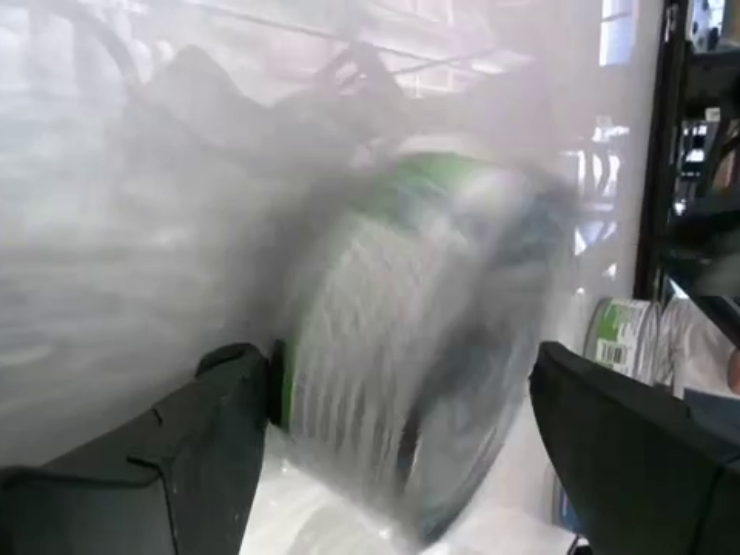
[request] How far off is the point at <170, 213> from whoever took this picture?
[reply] Approximately 8.8 centimetres.
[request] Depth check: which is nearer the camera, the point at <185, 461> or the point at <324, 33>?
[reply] The point at <185, 461>.
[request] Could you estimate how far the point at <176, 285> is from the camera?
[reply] Approximately 9.0 centimetres.
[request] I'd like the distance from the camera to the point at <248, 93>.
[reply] Approximately 9.9 centimetres.
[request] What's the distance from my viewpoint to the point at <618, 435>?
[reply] Approximately 7.6 centimetres.
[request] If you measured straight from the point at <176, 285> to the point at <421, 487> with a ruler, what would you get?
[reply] Approximately 6.1 centimetres.
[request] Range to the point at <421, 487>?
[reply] Approximately 9.9 centimetres.
